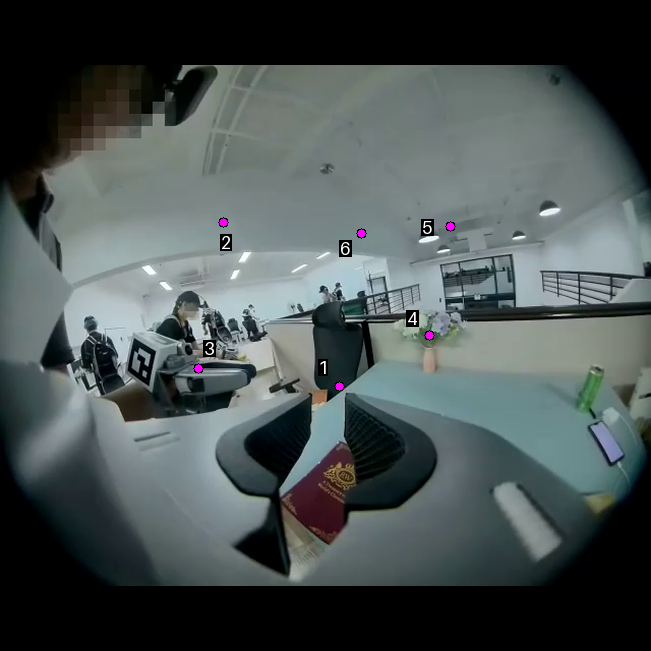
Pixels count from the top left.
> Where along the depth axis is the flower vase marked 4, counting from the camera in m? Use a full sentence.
From where the picture was taken, the flower vase marked 4 is about 0.58 m away.
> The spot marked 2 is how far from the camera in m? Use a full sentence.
In this image, the depth of the spot marked 2 is roughly 1.69 m.
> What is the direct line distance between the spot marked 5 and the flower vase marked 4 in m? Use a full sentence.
The actual distance between the spot marked 5 and the flower vase marked 4 is close to 5.71 m.
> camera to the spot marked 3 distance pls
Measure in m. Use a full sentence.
From the viewpoint of this photo, the spot marked 3 is 0.18 m away.
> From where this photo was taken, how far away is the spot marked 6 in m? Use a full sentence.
The spot marked 6 is at a depth of 3.38 m.
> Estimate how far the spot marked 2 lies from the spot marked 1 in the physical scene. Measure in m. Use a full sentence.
The vector from the spot marked 1 to the spot marked 2 has a length of 2.44 m.
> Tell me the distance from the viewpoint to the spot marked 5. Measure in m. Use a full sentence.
The depth of the spot marked 5 is 3.81 m.
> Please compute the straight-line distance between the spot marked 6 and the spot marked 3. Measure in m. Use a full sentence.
The spot marked 6 and the spot marked 3 sit about 3.94 m from each other.
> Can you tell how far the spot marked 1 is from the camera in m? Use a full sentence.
The estimated depth of the spot marked 1 from the camera is 0.91 m.
